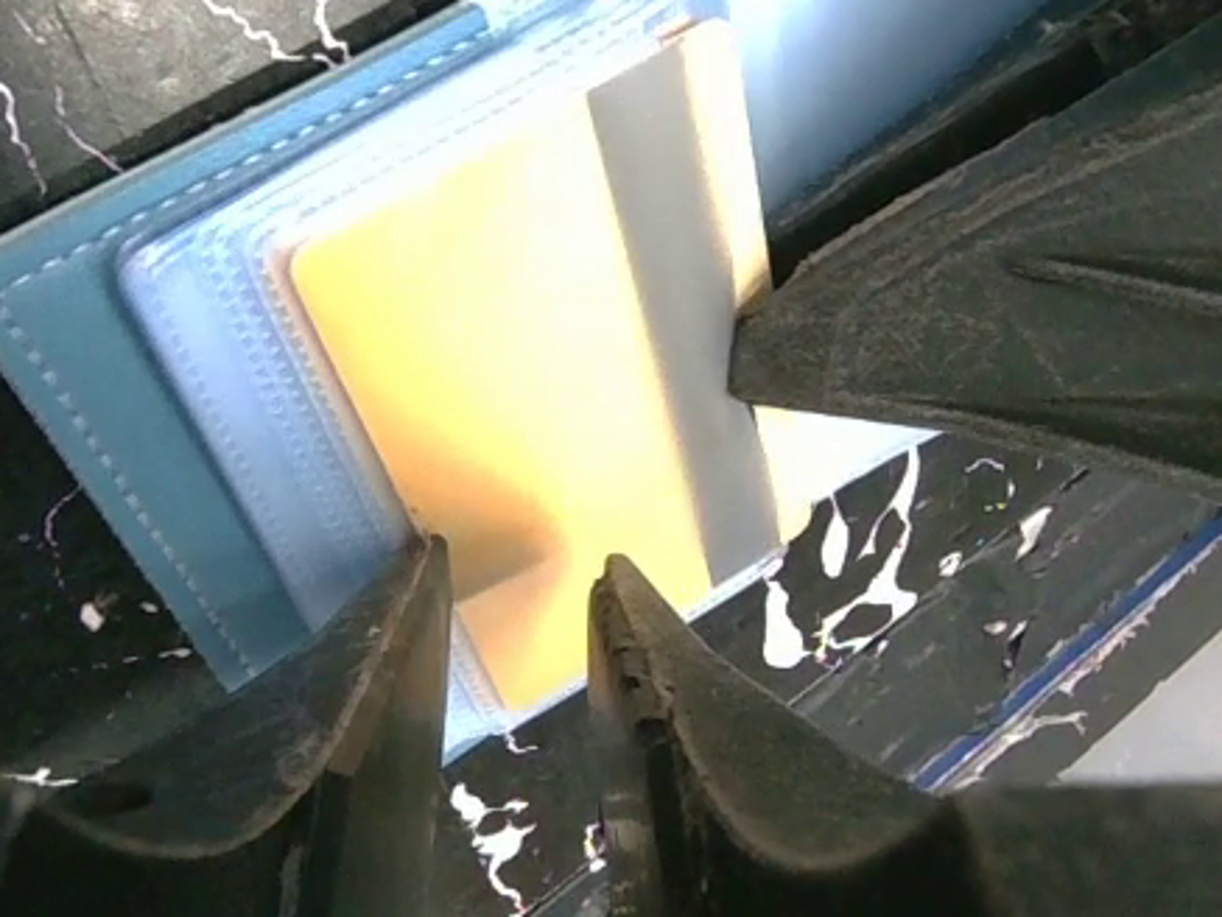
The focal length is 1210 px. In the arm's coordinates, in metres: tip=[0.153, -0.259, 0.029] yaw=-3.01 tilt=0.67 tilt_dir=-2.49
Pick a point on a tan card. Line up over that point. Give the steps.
Tan card: pixel (485, 381)
Where the gripper would land: (494, 549)
Gap right in the picture ≈ -0.001 m
Gap up in the picture ≈ 0.024 m
Picture right, in the arm's axes = (cos(yaw), sin(yaw)) = (cos(-3.01), sin(-3.01)) = (-0.991, -0.131)
Picture up, in the arm's axes = (-sin(yaw), cos(yaw)) = (0.131, -0.991)
Move = gap right × picture right + gap up × picture up = -0.001 × (-0.991, -0.131) + 0.024 × (0.131, -0.991) = (0.004, -0.024) m
New position = tip + move = (0.153, -0.259) + (0.004, -0.024) = (0.157, -0.283) m
Distance to move = √(0.004² + (-0.024)²) = 0.024 m
Lined up before moving (within 0.02 m)? 0.024 ≥ 0.02, so no
